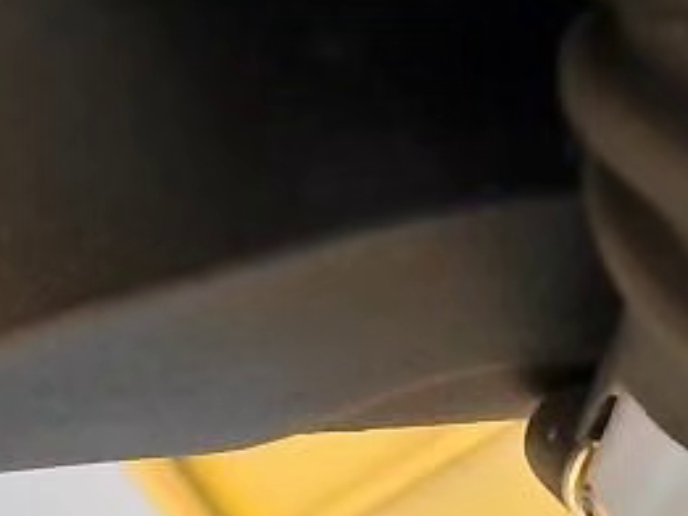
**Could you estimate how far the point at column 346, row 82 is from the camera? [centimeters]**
7.0 cm

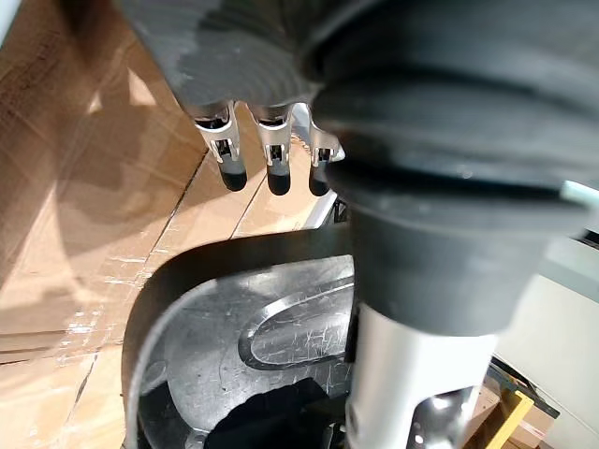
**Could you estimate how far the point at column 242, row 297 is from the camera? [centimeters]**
12.0 cm

